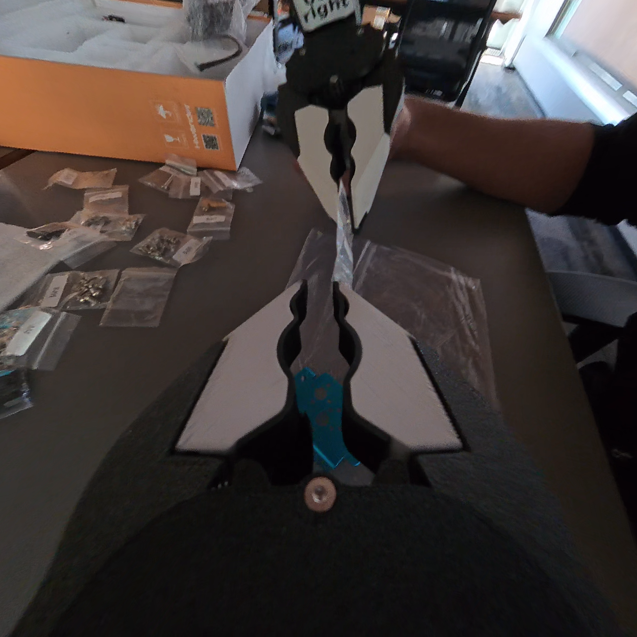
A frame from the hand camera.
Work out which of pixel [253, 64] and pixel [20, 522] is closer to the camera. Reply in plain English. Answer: Comparing how far pixel [253, 64] and pixel [20, 522] are from the camera, the nearer is pixel [20, 522].
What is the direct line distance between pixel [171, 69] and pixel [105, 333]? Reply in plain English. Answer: Measured in 3D, the distance from pixel [171, 69] to pixel [105, 333] is 36.4 cm.
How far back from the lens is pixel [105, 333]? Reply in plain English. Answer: The range from the camera to pixel [105, 333] is 20.5 cm.
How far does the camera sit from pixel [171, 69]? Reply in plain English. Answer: The camera is separated from pixel [171, 69] by 35.7 cm.
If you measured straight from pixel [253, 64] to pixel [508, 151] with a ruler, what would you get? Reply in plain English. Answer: Going straight from pixel [253, 64] to pixel [508, 151] covers 33.4 cm.
